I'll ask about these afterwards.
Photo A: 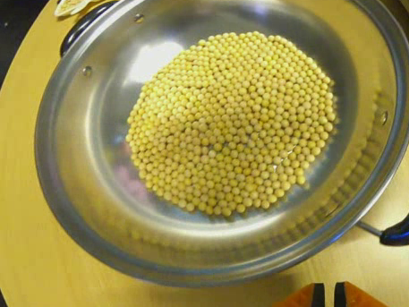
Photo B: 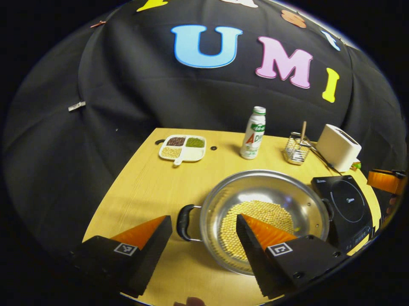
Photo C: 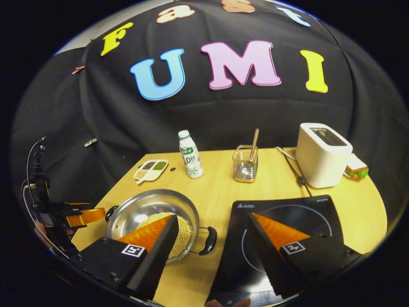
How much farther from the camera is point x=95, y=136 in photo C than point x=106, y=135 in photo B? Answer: 14.9 centimeters
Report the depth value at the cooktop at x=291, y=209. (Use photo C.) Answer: 27.0 centimeters
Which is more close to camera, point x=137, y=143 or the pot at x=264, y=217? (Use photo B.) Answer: the pot at x=264, y=217
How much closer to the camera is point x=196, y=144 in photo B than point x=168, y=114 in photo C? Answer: 24.1 centimeters
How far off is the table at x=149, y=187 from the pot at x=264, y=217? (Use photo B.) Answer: 30.3 centimeters
